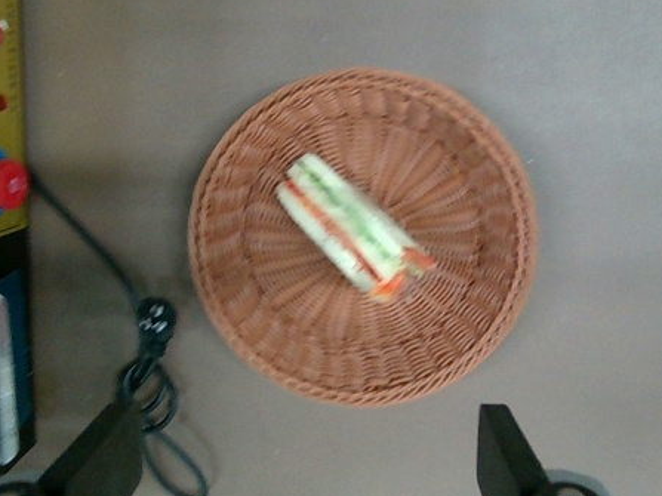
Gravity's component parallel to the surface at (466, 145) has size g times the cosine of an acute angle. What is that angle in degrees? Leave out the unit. 28
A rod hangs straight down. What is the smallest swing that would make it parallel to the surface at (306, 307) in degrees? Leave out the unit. 87
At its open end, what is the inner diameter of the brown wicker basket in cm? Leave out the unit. 27.4
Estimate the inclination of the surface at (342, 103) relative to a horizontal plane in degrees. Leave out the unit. 59
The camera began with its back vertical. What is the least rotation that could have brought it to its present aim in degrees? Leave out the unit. 75
